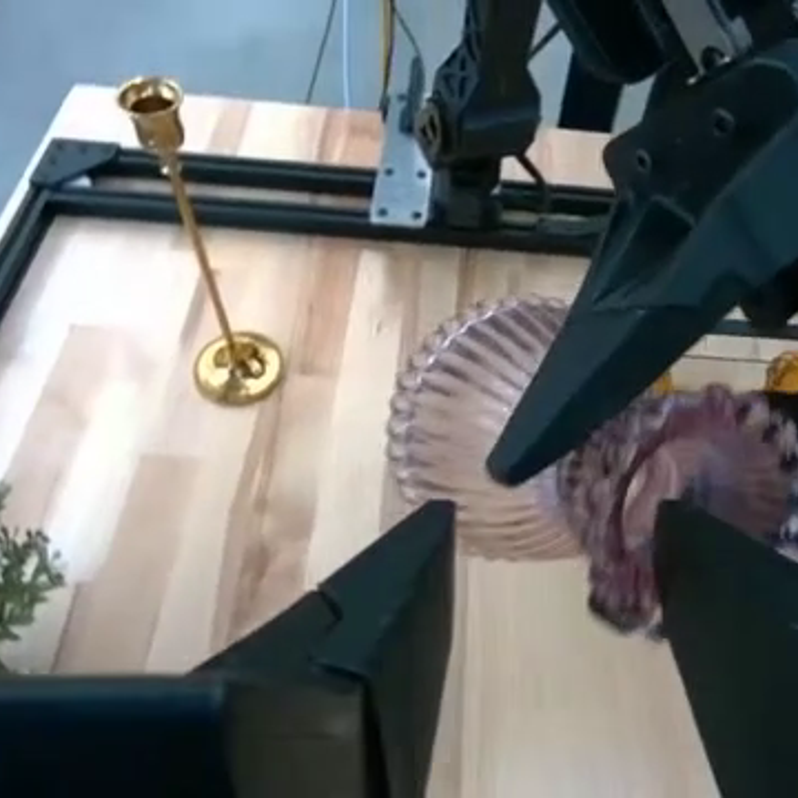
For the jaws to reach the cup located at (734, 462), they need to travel 0.033m to the right, 0.003m up and 0.019m forward.
